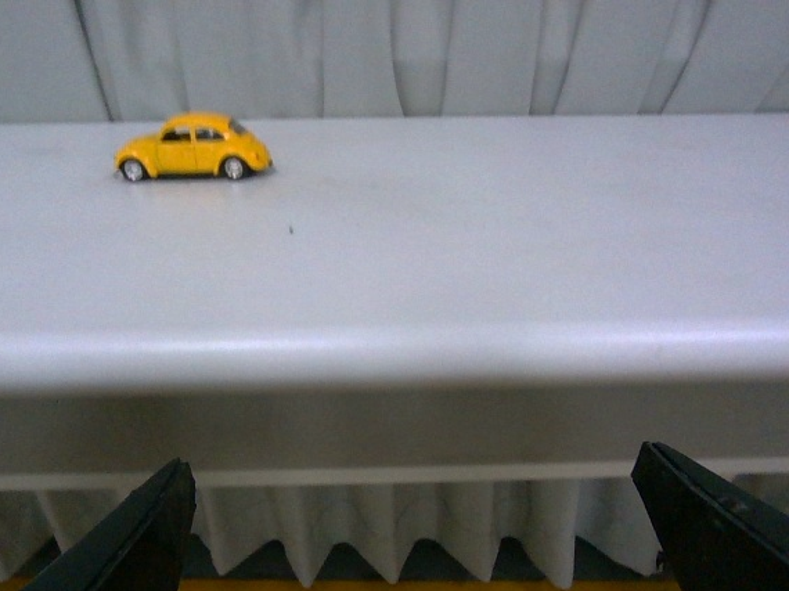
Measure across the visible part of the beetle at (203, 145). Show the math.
Physical size ≈ 11.0 cm
Edges: (122, 147), (263, 145)
Size in pixels = √((263 - 122)² + (147 - 145)²) = 141 px
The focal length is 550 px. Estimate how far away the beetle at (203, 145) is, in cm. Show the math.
Depth = focal length · physical size / size in pixels = 550 · 11.0 / 141 = 42.9 cm
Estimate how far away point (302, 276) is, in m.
0.295
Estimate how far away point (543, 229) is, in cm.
34.4
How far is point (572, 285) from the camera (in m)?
0.281
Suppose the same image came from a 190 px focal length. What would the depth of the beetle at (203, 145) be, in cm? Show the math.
Depth = focal length · physical size / size in pixels = 190 · 11.0 / 141 = 14.8 cm
